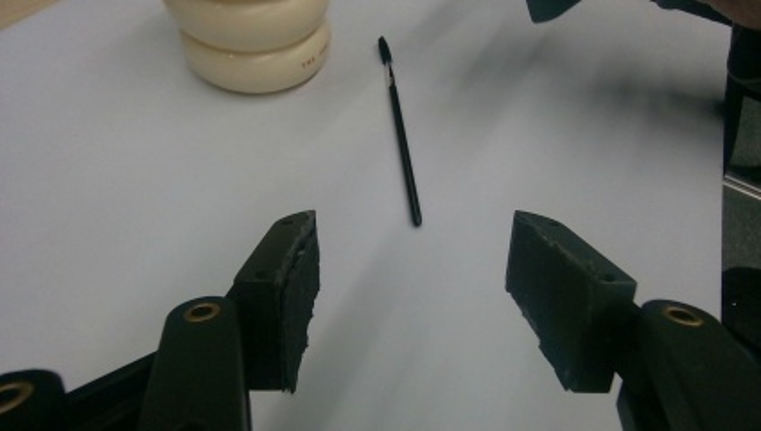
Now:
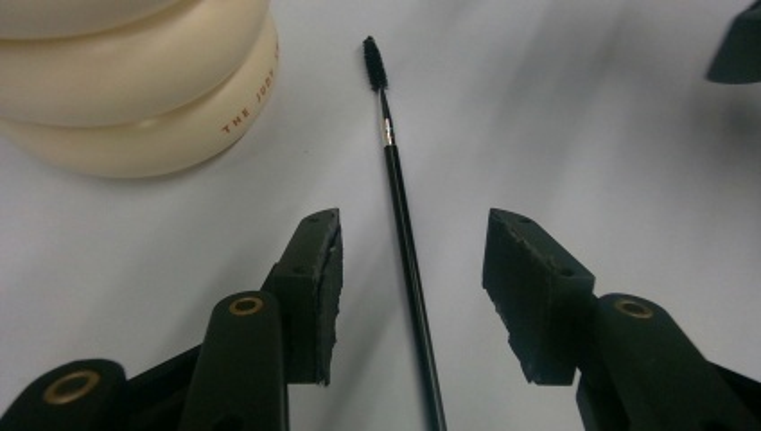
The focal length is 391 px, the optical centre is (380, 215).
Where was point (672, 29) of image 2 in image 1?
[582, 37]
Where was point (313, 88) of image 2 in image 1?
[350, 61]
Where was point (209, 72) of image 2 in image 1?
[302, 26]
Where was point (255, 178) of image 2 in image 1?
[316, 100]
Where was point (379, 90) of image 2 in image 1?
[387, 64]
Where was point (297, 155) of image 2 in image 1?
[340, 90]
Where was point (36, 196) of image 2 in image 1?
[202, 102]
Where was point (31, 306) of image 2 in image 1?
[199, 147]
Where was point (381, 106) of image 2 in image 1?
[388, 73]
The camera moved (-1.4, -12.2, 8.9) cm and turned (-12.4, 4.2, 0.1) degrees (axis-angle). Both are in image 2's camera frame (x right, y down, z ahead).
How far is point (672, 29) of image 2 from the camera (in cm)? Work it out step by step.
Same point in image 1: (582, 37)
Lens distortion: small
Without the rotation = (582, 37) rotated by (12.4, -4.2, -0.1) degrees = (571, -69)
Shift in x = 571 - 672 = -101 px
Pixels from centre = 571 - 380 = 191 px
Depth = (focal length * move right - pixels from centre * move ahead) / shift = (391 * (-1.4) - 191 * 8.9) / (-101) = (-547.4 - 1699.9) / (-101) = -2247.3 / (-101) = 22.3 cm
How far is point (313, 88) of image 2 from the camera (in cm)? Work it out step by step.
Same point in image 1: (350, 61)
Lens distortion: small
Without the rotation = (350, 61) rotated by (12.4, -4.2, -0.1) degrees = (315, -50)
Shift in y = -50 - 88 = -138 px
Pixels from centre = -50 - 215 = -265 px
Depth = (focal length * move down - pixels from centre * move ahead) / shift = (391 * (-12.2) - (-265) * 8.9) / (-138) = (-4770.2 - (-2358.5)) / (-138) = -2411.7 / (-138) = 17.5 cm
